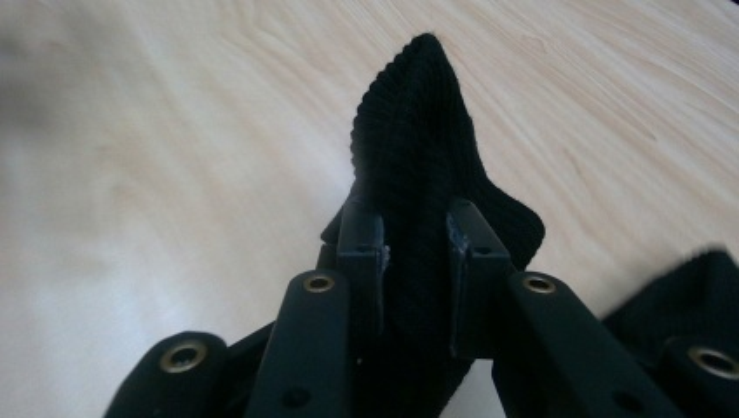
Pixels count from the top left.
sensor-to-black ribbed knit cloth at (410, 138) distance - 4 inches
Euclidean distance point (474, 248) to point (530, 239) - 2 inches
viewer distance to point (530, 239) - 5 inches
point (467, 274) vs point (654, 323) closest - point (467, 274)
depth to point (295, 190) - 8 inches
